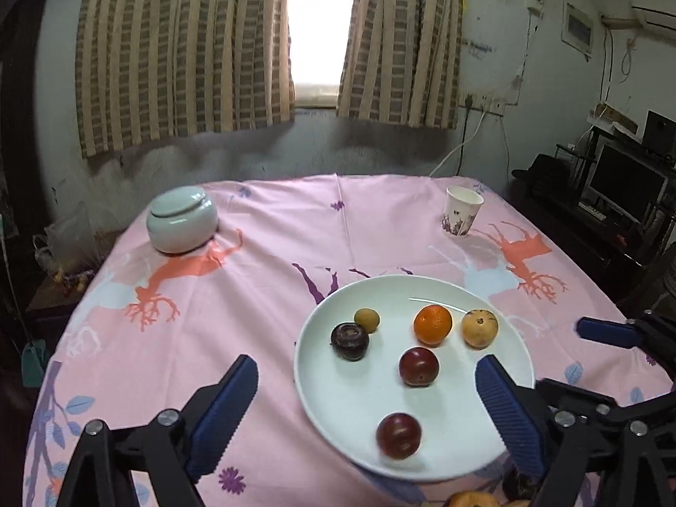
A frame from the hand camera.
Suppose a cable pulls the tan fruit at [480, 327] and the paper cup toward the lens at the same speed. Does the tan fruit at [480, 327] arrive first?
yes
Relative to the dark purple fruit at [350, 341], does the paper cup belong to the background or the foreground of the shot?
the background
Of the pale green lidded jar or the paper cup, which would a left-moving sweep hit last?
the pale green lidded jar
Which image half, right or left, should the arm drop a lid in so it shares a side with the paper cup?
right
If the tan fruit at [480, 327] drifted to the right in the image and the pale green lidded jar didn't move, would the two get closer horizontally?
no
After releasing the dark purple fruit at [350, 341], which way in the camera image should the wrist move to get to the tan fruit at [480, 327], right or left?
right
